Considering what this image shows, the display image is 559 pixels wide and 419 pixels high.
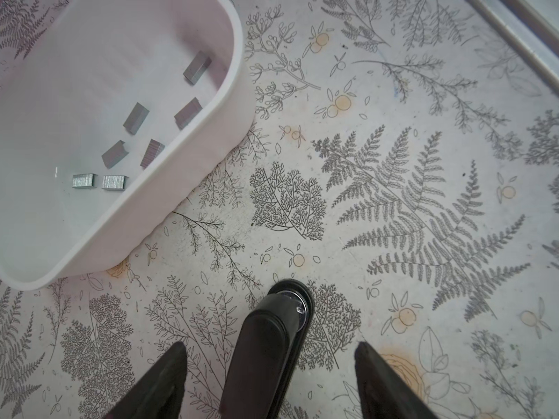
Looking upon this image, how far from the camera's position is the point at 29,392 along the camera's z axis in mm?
224

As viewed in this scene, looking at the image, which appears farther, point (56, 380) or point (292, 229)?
point (56, 380)

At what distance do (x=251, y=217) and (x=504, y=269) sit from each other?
175 mm

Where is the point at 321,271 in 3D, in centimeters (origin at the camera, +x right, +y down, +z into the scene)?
(3.2, 4.5, 17.7)

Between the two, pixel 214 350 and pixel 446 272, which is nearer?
pixel 446 272

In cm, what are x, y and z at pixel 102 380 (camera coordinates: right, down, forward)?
(-16.5, 14.9, 20.6)

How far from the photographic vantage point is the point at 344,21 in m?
0.204

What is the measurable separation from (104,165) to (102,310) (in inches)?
5.34

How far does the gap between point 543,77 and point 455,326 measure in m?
0.165

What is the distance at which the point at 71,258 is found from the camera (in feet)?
0.495

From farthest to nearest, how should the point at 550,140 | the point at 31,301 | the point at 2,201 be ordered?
1. the point at 31,301
2. the point at 2,201
3. the point at 550,140

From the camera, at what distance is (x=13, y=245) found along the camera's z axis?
0.594ft

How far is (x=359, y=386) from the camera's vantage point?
8.6 centimetres

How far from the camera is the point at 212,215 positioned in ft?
0.673

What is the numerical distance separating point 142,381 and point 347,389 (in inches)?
5.73

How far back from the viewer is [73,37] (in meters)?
0.198

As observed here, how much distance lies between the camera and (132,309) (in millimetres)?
210
